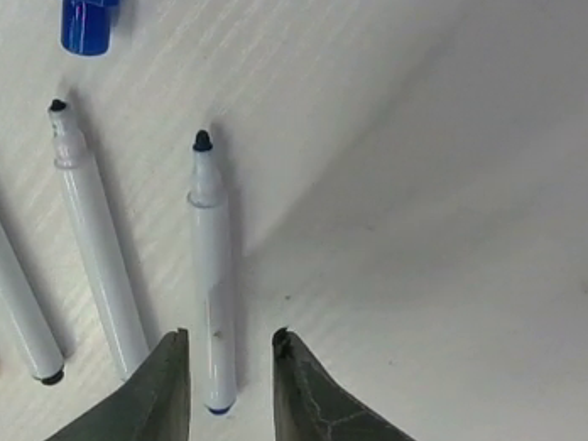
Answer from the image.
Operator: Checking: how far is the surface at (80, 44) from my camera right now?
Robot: Approximately 11.9 centimeters.
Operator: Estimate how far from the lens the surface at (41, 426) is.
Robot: Its depth is about 20.5 centimeters.
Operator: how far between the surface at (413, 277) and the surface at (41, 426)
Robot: About 13.1 centimeters apart.
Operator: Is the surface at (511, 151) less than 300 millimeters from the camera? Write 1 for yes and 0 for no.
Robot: 1
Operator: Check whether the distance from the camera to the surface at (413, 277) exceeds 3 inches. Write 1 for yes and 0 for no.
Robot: 1
